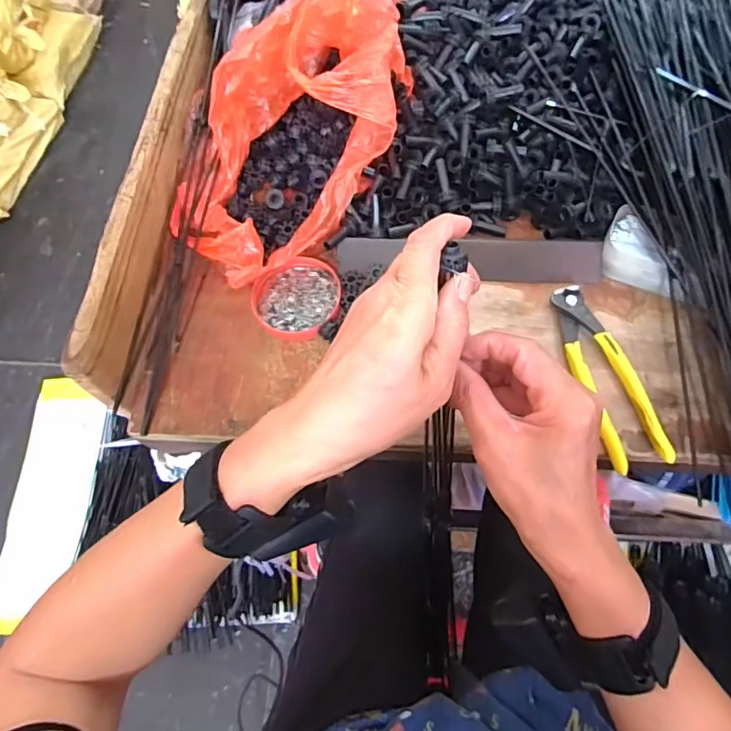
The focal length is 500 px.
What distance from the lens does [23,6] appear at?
160.6cm

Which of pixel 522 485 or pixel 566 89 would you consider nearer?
pixel 522 485

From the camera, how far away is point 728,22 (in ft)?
1.510

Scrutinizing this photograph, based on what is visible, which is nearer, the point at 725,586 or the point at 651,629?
the point at 651,629

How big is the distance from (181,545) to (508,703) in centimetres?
34.9

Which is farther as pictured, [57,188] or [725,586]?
[57,188]

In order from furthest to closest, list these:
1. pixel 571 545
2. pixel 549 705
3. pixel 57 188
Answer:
pixel 57 188, pixel 549 705, pixel 571 545

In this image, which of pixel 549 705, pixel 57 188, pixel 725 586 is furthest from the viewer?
pixel 57 188

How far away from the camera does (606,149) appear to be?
1.503 ft

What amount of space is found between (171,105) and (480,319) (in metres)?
0.362

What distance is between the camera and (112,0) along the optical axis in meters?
2.098

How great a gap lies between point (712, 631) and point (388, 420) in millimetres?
1016

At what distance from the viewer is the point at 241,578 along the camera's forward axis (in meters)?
0.984

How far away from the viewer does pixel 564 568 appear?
26.2 centimetres

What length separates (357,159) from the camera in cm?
44.3

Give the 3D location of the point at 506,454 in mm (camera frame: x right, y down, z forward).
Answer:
(76, 48, 266)

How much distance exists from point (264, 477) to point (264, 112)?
40.3 cm

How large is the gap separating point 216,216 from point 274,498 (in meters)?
0.322

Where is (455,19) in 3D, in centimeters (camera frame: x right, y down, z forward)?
(8.9, -34.0, 49.7)

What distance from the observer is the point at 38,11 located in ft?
5.495

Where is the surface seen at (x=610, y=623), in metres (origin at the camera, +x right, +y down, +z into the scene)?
(0.131, 0.138, 0.262)

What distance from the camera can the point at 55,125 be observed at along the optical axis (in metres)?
1.698

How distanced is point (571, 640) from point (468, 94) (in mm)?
476
